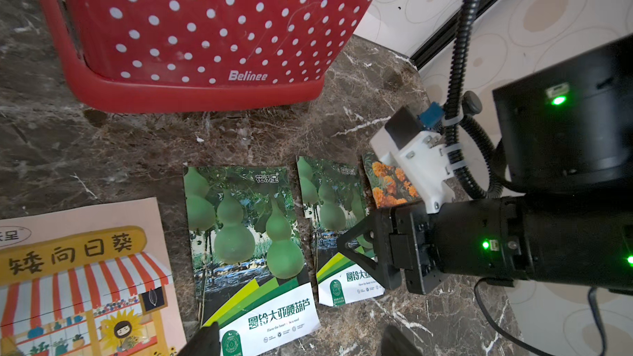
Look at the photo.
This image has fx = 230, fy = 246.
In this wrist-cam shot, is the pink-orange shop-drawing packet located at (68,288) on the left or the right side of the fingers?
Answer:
Left.
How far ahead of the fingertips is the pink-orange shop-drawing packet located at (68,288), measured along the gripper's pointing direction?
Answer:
2.4 inches.
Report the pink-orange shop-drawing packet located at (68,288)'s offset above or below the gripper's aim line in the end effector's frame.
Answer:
Down 1.3 inches.
